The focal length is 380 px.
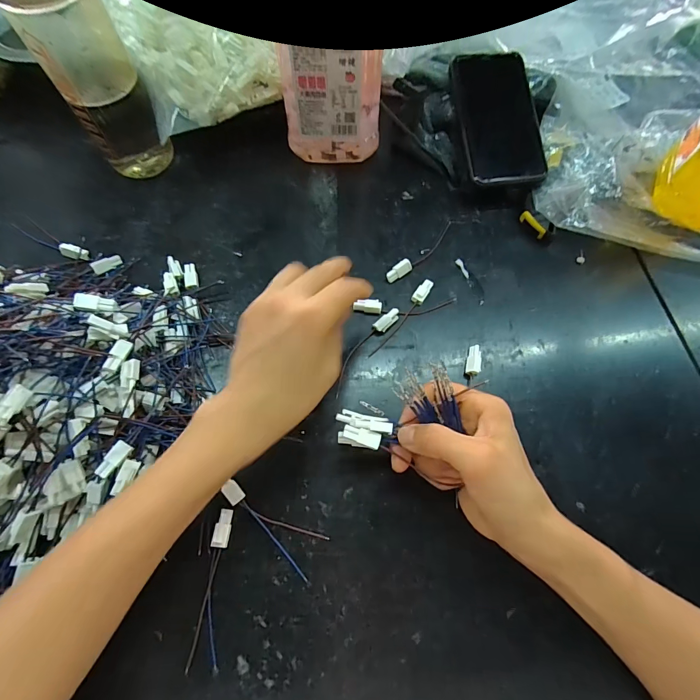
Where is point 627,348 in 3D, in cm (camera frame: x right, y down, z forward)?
(24.3, -0.1, 32.9)

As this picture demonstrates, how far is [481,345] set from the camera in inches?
13.02

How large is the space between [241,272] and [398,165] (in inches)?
8.16

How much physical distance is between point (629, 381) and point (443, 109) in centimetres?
32.4

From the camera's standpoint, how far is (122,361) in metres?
0.270

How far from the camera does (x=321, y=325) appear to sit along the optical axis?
227 millimetres

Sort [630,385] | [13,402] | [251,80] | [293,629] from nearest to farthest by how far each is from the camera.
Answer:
[13,402], [293,629], [630,385], [251,80]

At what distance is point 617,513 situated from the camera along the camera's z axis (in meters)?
0.282

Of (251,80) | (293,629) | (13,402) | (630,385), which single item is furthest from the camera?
(251,80)

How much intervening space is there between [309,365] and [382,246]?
191 millimetres

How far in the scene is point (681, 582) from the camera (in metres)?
0.268

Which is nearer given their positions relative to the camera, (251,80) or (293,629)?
(293,629)

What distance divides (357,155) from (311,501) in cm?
35.1

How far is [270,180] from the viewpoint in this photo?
40.5cm

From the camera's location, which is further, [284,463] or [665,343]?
[665,343]

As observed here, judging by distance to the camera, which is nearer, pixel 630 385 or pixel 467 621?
pixel 467 621

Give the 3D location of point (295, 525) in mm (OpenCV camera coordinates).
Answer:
(-40, 128, 275)

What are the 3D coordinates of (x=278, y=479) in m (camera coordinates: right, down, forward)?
(-0.054, 0.098, 0.286)

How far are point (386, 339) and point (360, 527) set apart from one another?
0.152 metres

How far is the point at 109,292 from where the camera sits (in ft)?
1.080

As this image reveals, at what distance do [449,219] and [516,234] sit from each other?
70 mm

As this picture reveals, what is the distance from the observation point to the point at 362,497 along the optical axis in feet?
0.926

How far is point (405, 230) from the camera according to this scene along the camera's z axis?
378mm
